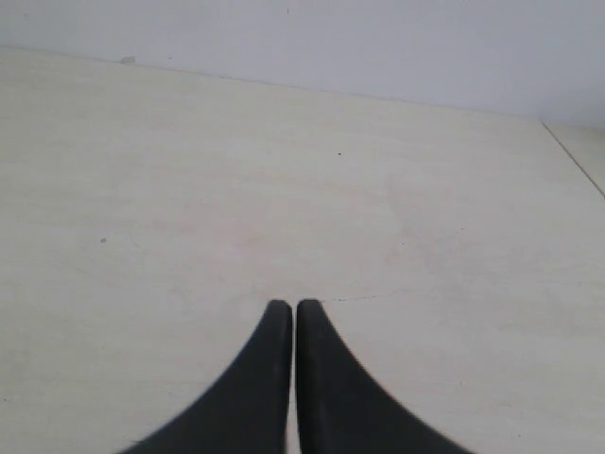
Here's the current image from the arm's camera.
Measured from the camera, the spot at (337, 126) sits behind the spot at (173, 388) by 0.307 m.
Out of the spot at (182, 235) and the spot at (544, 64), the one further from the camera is the spot at (544, 64).
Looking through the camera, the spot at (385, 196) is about 0.471 m away.
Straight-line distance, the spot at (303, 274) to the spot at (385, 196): 0.149 m.
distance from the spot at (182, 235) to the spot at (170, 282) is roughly 0.053 m
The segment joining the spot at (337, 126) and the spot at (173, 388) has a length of 0.390 m.
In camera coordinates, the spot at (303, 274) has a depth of 0.366 m.
